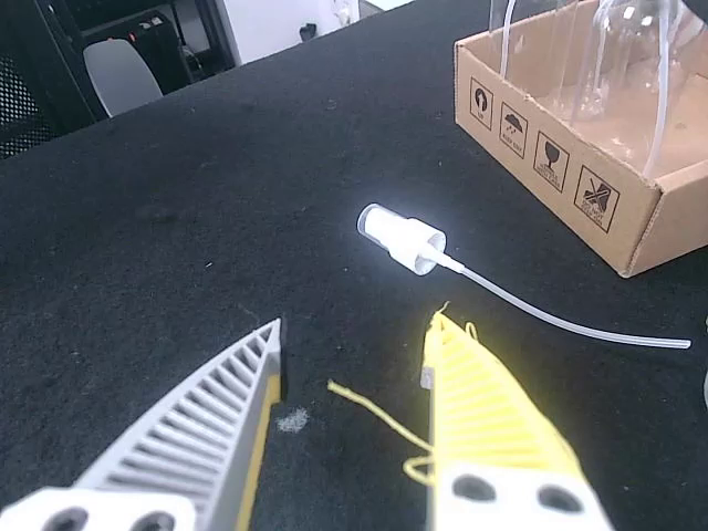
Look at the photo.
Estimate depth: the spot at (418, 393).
19.6 centimetres
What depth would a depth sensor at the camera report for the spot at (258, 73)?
40.1 centimetres
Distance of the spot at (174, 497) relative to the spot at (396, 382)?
13.9 centimetres
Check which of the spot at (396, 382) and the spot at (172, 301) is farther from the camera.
the spot at (172, 301)
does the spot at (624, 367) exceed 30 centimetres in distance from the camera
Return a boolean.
false
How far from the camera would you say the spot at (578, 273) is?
22.1 centimetres
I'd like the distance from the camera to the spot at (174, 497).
7.0 centimetres
